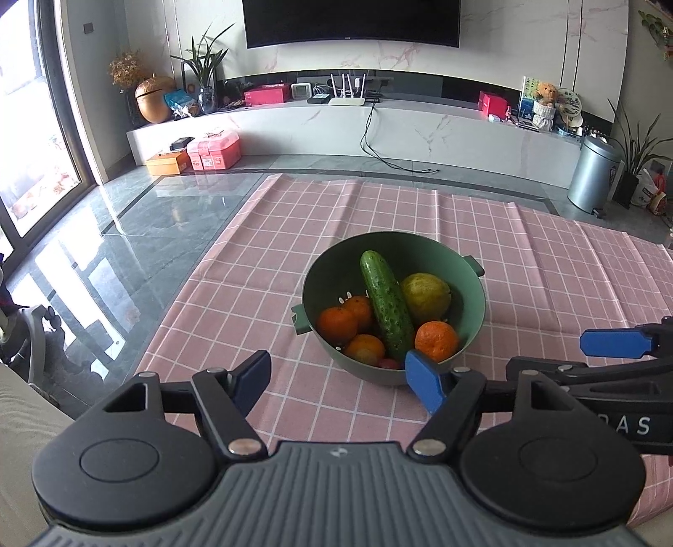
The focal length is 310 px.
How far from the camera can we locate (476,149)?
1.52m

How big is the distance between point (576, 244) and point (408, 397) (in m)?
0.49

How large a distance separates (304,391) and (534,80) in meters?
2.02

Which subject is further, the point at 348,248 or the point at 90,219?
the point at 90,219

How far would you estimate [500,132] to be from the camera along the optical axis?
4.637 ft

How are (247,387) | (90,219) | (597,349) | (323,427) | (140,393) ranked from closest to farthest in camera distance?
(140,393) → (247,387) → (597,349) → (323,427) → (90,219)

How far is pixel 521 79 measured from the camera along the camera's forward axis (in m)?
1.34

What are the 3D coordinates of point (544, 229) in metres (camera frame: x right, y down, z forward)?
(0.418, -0.105, 0.536)

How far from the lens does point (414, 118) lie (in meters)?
1.48

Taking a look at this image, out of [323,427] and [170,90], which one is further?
[170,90]

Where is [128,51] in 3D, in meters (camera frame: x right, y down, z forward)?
(-1.568, -1.706, 1.459)

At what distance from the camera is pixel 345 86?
158.4cm

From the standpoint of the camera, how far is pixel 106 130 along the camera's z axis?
1.70m

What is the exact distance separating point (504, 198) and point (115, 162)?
8.854 ft

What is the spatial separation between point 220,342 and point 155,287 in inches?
34.97

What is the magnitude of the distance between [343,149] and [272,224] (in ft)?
4.33

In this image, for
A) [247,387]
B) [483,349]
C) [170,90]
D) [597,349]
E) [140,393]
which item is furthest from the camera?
[170,90]

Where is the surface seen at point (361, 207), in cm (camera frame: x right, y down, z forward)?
(4.3, -14.1, 58.9)

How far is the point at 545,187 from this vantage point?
150.3 cm

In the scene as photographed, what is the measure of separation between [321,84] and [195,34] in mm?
938

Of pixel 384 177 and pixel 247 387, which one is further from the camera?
pixel 384 177

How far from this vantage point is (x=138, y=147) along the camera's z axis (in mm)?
1846

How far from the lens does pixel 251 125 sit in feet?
5.48
